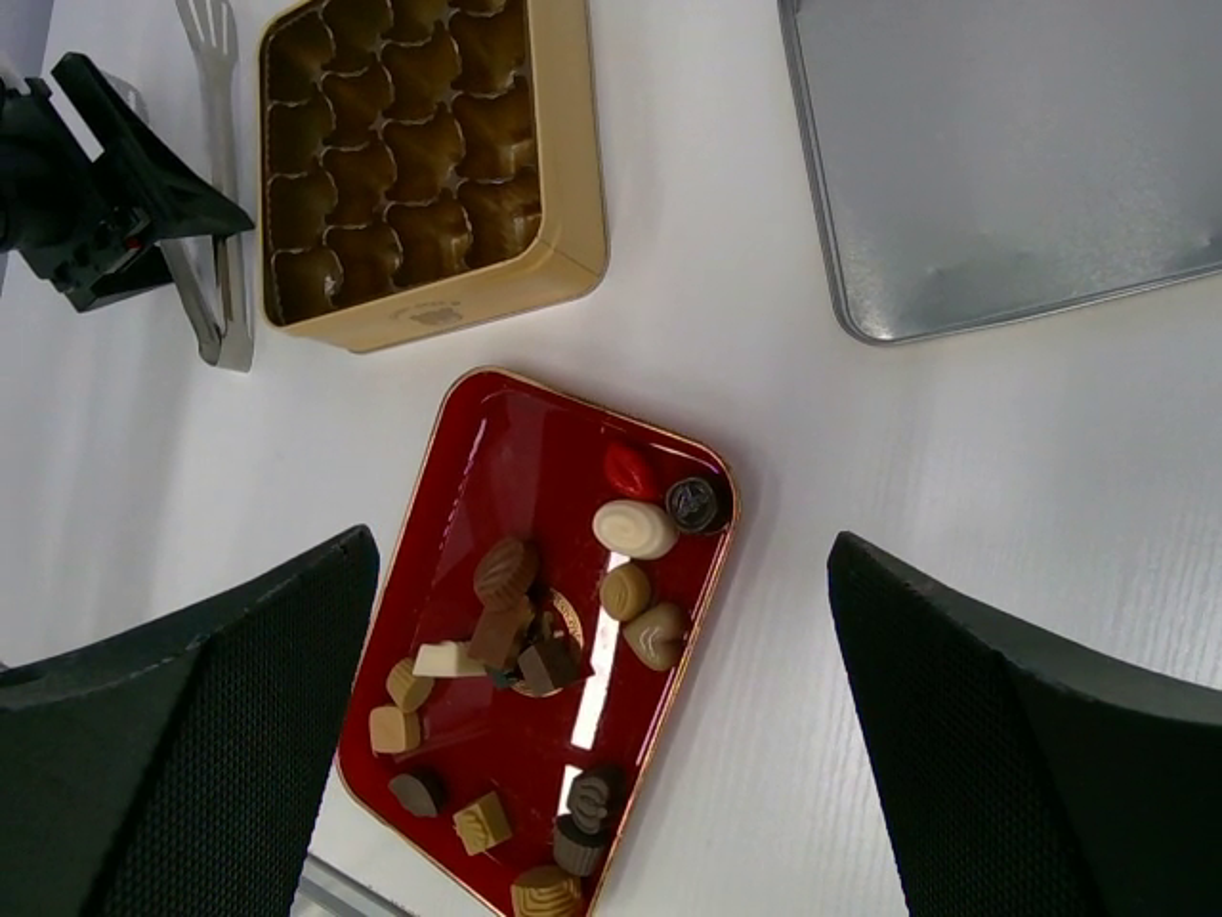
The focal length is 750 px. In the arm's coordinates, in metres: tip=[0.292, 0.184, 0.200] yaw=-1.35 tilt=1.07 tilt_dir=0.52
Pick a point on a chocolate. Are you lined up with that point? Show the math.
Chocolate: at (417, 791)
Where the gripper would land if lowered straight down: (814, 551)
Error right in the image ≈ -0.200 m
Error up in the image ≈ -0.122 m
Image right, in the arm's axes = (cos(yaw), sin(yaw)) = (cos(-1.35), sin(-1.35)) = (0.219, -0.976)
Image up, in the arm's axes = (-sin(yaw), cos(yaw)) = (0.976, 0.219)
Move = error right * image right + error up * image up = -0.200 * (0.219, -0.976) + (-0.122) * (0.976, 0.219) = (-0.163, 0.168) m
New position = tip + move = (0.292, 0.184) + (-0.163, 0.168) = (0.129, 0.352) m
Length of the move = sqrt((-0.163)^2 + 0.168^2) = 0.234 m
Lined up (within 0.02 m)? 0.234 >= 0.02, so no
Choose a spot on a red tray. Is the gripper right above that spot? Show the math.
Red tray: at (516, 453)
Where the gripper would land if lowered straight down: (814, 551)
Error right in the image ≈ -0.148 m
Error up in the image ≈ 0.049 m
Image right, in the arm's axes = (cos(yaw), sin(yaw)) = (cos(-1.35), sin(-1.35)) = (0.219, -0.976)
Image up, in the arm's axes = (-sin(yaw), cos(yaw)) = (0.976, 0.219)
Move = error right * image right + error up * image up = -0.148 * (0.219, -0.976) + 0.049 * (0.976, 0.219) = (0.015, 0.155) m
New position = tip + move = (0.292, 0.184) + (0.015, 0.155) = (0.307, 0.339) m
Length of the move = sqrt(0.015^2 + 0.155^2) = 0.156 m
Lined up (within 0.02 m)? 0.156 >= 0.02, so no
